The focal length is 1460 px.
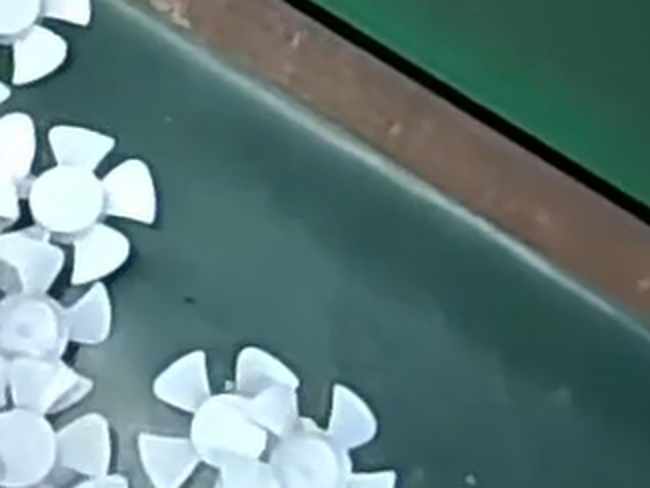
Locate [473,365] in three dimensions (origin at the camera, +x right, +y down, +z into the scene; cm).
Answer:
(6.5, 5.3, 64.3)

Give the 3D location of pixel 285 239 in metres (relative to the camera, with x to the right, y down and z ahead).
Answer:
(-0.018, -0.002, 0.650)

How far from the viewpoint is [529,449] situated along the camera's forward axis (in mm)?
641

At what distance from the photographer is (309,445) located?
2.047ft

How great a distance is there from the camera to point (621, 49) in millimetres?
714

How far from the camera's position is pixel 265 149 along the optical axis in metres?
0.66

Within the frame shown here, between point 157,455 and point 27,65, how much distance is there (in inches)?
7.54

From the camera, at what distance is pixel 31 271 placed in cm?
63.1

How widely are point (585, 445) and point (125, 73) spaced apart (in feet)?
0.87

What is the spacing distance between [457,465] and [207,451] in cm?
10.9

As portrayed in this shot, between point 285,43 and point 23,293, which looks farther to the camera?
point 285,43

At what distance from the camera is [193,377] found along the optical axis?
63.5 cm

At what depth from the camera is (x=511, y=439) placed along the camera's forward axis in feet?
2.10

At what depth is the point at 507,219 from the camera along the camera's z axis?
2.193ft

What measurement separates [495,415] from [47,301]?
201 millimetres

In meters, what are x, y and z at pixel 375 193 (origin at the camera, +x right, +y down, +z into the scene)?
(0.022, -0.023, 0.650)

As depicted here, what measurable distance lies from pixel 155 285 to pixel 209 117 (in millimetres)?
81

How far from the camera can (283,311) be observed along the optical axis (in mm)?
642

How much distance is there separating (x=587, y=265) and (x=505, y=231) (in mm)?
40
